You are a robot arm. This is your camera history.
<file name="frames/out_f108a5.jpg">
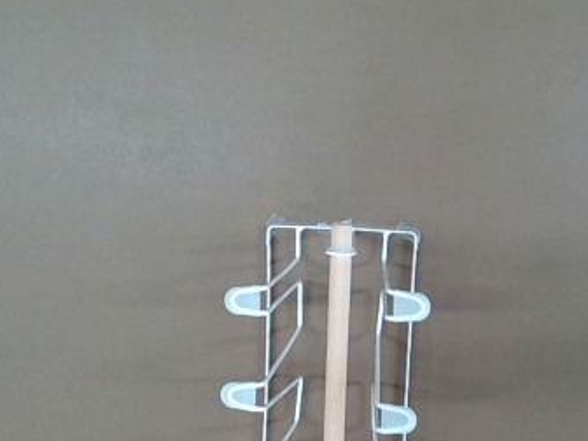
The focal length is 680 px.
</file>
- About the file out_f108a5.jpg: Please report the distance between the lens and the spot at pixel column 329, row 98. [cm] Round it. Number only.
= 60
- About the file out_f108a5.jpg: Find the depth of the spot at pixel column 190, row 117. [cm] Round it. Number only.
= 61
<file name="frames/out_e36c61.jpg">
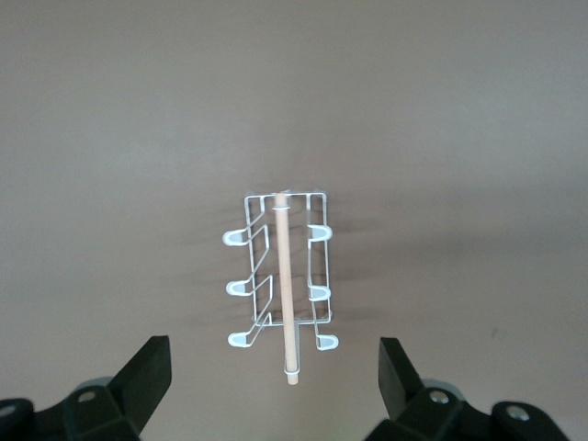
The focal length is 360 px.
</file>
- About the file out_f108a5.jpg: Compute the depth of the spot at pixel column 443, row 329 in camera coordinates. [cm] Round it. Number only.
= 60
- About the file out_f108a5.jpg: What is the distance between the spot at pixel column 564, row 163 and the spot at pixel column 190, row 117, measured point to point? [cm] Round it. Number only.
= 33
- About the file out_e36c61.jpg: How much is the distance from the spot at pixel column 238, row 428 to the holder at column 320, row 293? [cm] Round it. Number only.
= 39
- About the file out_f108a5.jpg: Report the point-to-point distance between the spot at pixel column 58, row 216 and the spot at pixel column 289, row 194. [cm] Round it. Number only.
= 21
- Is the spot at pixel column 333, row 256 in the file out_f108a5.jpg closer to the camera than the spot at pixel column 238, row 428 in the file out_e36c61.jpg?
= Yes
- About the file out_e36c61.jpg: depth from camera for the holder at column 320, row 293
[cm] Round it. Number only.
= 46
